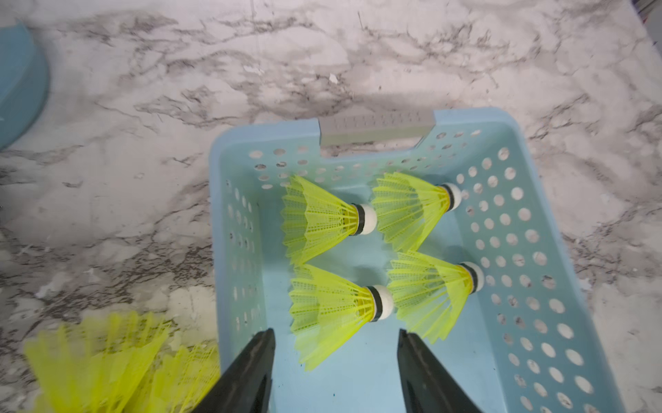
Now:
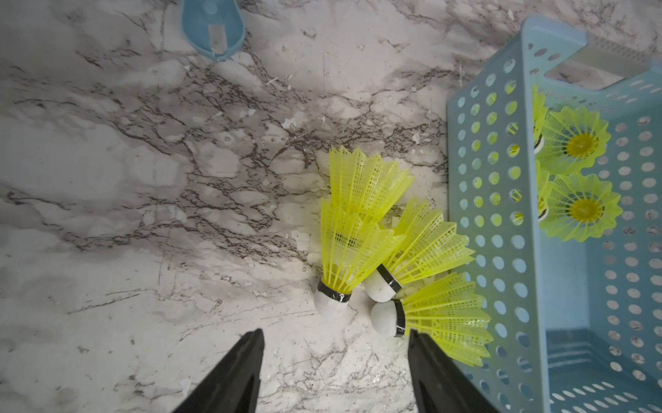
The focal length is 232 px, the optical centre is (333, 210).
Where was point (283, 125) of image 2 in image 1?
[38, 295]
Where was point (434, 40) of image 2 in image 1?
hidden
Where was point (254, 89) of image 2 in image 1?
[3, 265]
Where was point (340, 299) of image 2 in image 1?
out of view
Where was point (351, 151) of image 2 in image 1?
[127, 297]
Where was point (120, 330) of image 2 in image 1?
out of view
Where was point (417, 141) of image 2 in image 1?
hidden
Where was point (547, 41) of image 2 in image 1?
[268, 145]
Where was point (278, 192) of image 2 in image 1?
[27, 380]
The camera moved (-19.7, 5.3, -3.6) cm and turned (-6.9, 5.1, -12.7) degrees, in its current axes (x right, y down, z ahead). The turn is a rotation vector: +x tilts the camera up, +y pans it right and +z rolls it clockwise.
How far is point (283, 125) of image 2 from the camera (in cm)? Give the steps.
Match in image 1: (38, 295)
Lens distortion: small
With the camera's turn undone = (38, 295) rotated by (6.9, -5.1, 12.7) degrees = (-26, 198)
Parallax in x = -26 - 283 = -309 px
Pixels from centre = -26 - 333 = -359 px
Depth = (focal length * move right - pixels from centre * move ahead) / parallax = (232 * (-19.7) - (-359) * (-3.6)) / (-309) = (-4570.4 - 1292.4) / (-309) = -5862.8 / (-309) = 19.0 cm
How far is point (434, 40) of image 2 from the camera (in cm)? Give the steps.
Match in image 1: hidden, so can't triangulate
Estimated depth: about 23.8 cm
